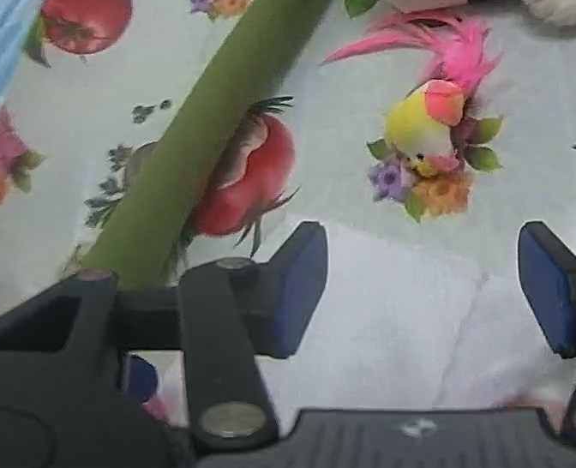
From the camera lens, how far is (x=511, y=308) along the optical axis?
22.8 cm

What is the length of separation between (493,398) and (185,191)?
0.17 metres

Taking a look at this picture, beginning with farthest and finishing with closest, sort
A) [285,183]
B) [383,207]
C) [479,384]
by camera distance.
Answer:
1. [285,183]
2. [383,207]
3. [479,384]

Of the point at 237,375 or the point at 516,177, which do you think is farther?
the point at 516,177

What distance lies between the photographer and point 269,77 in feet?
1.03

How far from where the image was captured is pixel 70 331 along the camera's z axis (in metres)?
0.09

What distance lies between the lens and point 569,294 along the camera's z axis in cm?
9.1

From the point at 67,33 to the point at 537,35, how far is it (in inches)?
11.18

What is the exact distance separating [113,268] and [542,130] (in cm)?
20.4

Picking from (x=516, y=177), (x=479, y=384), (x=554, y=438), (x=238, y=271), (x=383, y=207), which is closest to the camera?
(x=554, y=438)

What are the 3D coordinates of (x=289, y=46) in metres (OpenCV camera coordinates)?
(0.000, -0.095, 0.316)

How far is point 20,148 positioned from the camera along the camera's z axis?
336mm

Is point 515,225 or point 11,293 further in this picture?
point 11,293

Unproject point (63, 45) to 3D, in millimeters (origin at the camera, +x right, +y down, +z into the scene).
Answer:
(-146, -109, 373)

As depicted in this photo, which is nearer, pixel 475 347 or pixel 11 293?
pixel 475 347

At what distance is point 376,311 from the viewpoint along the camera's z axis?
0.831ft

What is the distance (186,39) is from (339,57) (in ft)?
0.35

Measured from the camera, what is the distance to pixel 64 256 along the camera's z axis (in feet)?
1.08

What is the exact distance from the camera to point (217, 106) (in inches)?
12.00

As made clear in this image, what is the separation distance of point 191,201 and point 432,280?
0.12 meters

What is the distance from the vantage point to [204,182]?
308mm

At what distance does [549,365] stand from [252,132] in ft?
0.59

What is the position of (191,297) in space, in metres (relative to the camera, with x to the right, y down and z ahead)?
(-0.014, 0.009, 0.092)
